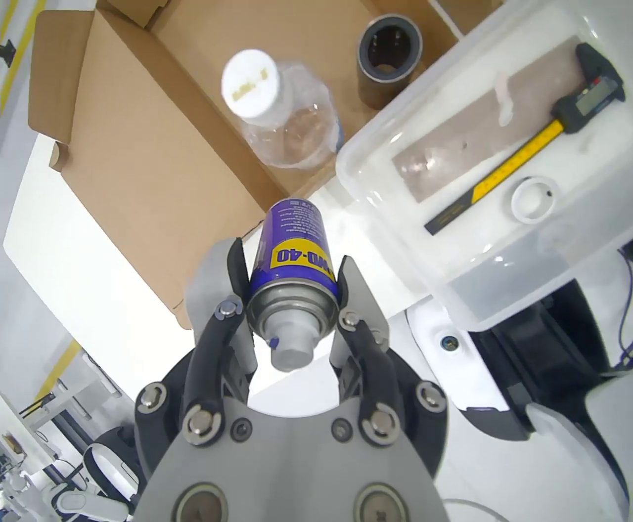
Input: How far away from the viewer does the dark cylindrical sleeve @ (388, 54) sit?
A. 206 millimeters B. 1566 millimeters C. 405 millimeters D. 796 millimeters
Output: A
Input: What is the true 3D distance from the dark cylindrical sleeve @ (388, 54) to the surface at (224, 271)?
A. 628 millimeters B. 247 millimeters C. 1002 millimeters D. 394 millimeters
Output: B
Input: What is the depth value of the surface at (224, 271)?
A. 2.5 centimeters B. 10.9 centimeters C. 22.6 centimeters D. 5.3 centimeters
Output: B
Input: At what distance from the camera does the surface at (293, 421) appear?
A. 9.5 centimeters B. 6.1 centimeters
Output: B
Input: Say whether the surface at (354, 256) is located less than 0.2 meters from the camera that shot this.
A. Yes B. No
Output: B
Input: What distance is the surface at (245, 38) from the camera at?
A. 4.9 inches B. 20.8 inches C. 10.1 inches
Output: C
